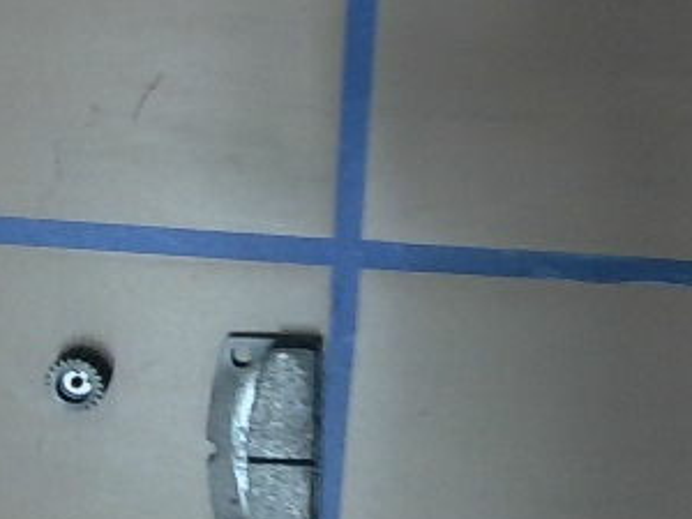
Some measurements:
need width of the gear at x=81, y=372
20 mm.
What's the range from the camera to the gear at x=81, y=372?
377 mm.
